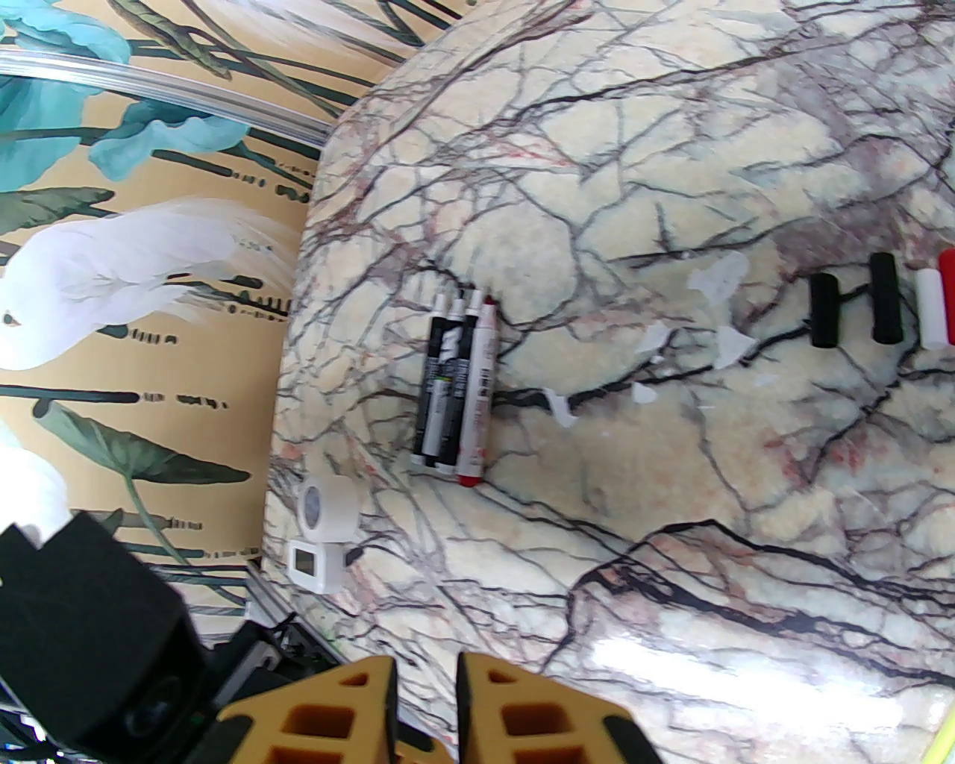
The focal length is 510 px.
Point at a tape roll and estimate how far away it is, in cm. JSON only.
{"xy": [326, 510], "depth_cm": 44.3}
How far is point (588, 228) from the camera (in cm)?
29.0
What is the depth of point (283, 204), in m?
0.761
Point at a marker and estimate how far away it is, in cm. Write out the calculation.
Position in the image: (439, 311)
Edges: (417, 464), (441, 294)
Size in the image = sqrt((441 - 417)^2 + (464 - 294)^2) = 172 px
Actual size ≈ 13.6 cm
Depth = focal length * actual size / size in the image = 510 * 13.6 / 172 = 40.3 cm
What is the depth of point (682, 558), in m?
0.211
